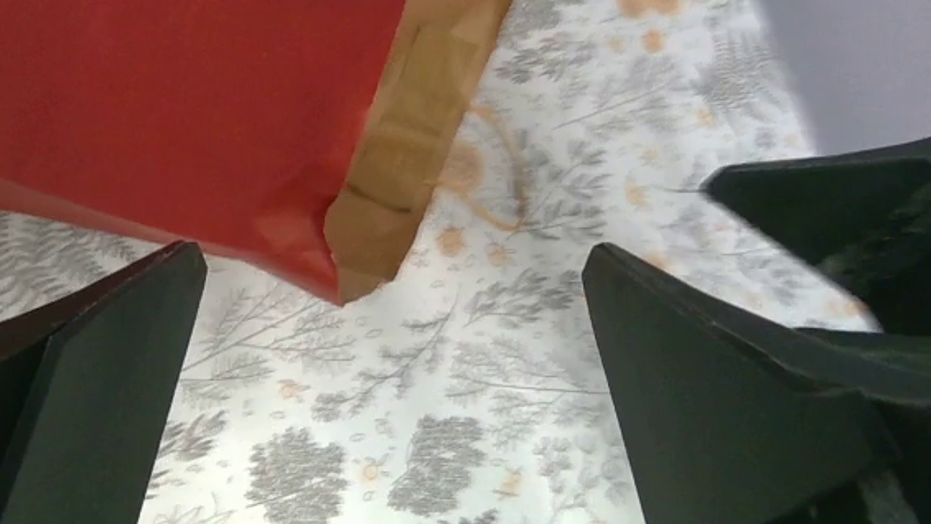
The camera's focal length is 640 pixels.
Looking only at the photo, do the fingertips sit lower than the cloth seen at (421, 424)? Nope.
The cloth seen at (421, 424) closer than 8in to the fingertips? Nope.
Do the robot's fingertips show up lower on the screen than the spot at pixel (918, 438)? Nope.
